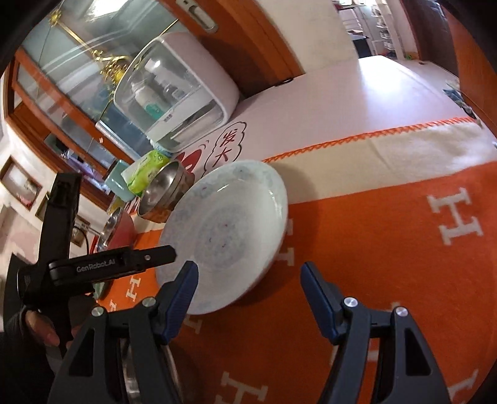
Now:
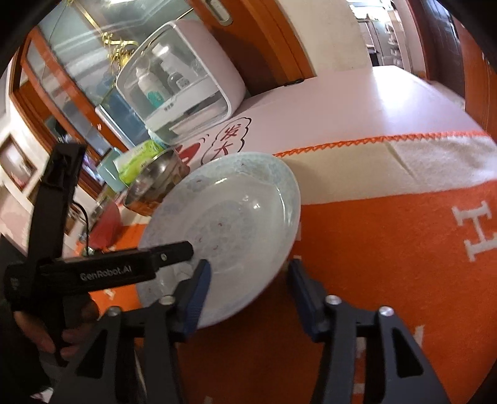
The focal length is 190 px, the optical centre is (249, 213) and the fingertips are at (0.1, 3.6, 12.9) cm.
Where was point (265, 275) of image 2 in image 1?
[262, 265]
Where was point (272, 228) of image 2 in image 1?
[268, 226]
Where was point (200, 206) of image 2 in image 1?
[208, 210]
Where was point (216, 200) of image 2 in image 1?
[222, 204]
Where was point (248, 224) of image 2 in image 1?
[249, 223]
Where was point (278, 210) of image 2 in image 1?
[272, 210]
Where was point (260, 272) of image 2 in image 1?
[258, 263]
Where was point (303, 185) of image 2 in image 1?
[291, 187]
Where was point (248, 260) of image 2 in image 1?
[249, 254]
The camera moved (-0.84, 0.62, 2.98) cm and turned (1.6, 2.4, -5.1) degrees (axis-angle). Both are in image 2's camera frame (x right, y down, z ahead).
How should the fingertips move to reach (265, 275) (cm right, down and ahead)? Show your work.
Same point in image 1: (262, 265)
Lens distortion: small
Without the rotation = (262, 265) rotated by (-1.6, -2.4, 5.1) degrees = (249, 271)
Disparity in x = 249 − 265 = -16 px
Pixels from centre = 249 − 249 = 0 px
Depth = (focal length × move right − pixels from centre × move ahead) / disparity = (190 × (-0.84) − 0 × 2.98) / (-16) = (-159.6 − 0) / (-16) = -159.6 / (-16) = 10.0 cm
Right of the camera = (x − centre x) × depth / focal length = (265 − 249) × 10.0 / 190 = 0.8 cm
Down from the camera = (y − centre y) × depth / focal length = (275 − 213) × 10.0 / 190 = 3.3 cm
Offset = (right, down, depth) − fingertips = (0.8, 3.3, 10.0) − (0.1, 3.6, 12.9) = (0.7, -0.3, -2.9) cm
Between the fingers? maybe
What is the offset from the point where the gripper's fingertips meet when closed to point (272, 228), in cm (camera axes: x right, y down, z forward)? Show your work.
Same point in image 1: (268, 226)
Lens distortion: small
Without the rotation = (268, 226) rotated by (-1.6, -2.4, 5.1) degrees = (259, 233)
Disparity in x = 259 − 272 = -13 px
Pixels from centre = 259 − 249 = 10 px
Depth = (focal length × move right − pixels from centre × move ahead) / disparity = (190 × (-0.84) − 10 × 2.98) / (-13) = (-159.6 − 29.8) / (-13) = -189.4 / (-13) = 14.6 cm
Right of the camera = (x − centre x) × depth / focal length = (272 − 249) × 14.6 / 190 = 1.8 cm
Down from the camera = (y − centre y) × depth / focal length = (228 − 213) × 14.6 / 190 = 1.2 cm
Offset = (right, down, depth) − fingertips = (1.8, 1.2, 14.6) − (0.1, 3.6, 12.9) = (1.7, -2.4, 1.7) cm
Between the fingers? no
